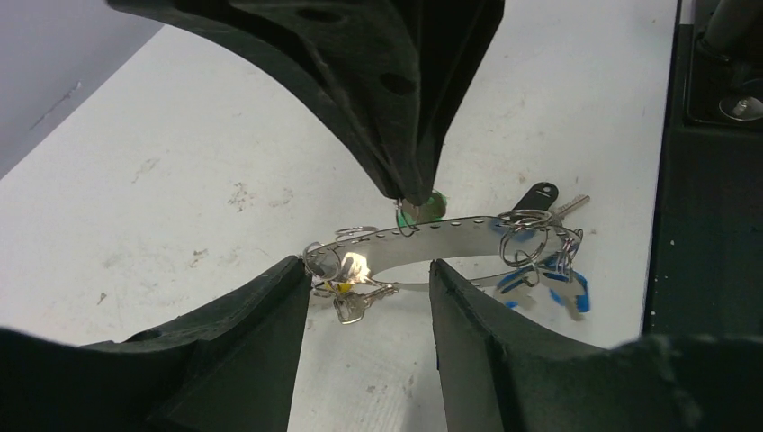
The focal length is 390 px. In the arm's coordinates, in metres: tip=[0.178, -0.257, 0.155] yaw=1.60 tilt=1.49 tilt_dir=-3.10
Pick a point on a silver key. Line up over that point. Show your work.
Silver key: pixel (351, 303)
Going straight down, the gripper lands at: (366, 265)
Offset right in the image ≈ -0.047 m
Offset up in the image ≈ 0.046 m, after correcting for the viewing angle (in raw pixels, the point is below the landing spot)
Image right, in the arm's axes = (cos(yaw), sin(yaw)) = (cos(1.60), sin(1.60)) = (-0.029, 1.000)
Image up, in the arm's axes = (-sin(yaw), cos(yaw)) = (-1.000, -0.029)
Move = offset right × image right + offset up × image up = -0.047 × (-0.029, 1.000) + 0.046 × (-1.000, -0.029) = (-0.045, -0.048) m
Goal = tip + move = (0.178, -0.257) + (-0.045, -0.048) = (0.133, -0.305) m
Length of the move = √((-0.045)² + (-0.048)²) = 0.066 m
Lined up before moving (within 0.02 m)? 0.066 ≥ 0.02, so no
